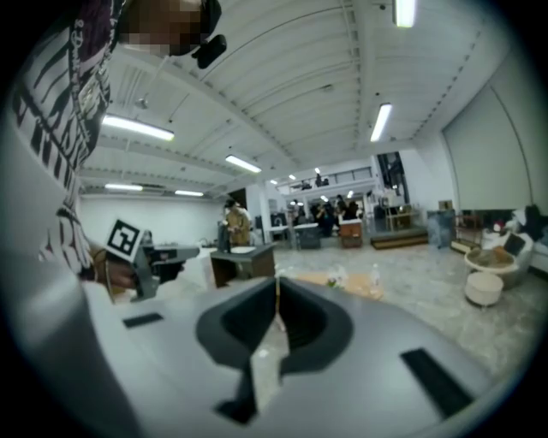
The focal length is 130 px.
Comparing how far the point at 371,292 and the table at pixel 354,283 are from the camera, the farther is the table at pixel 354,283.
The z-distance from the camera to the point at 325,253 is 330 centimetres.
From the camera's viewpoint, the closer of the point at 230,127 and the point at 234,169 is the point at 230,127.
A straight line from the table at pixel 354,283 to the point at 325,253 would be 246 centimetres long.
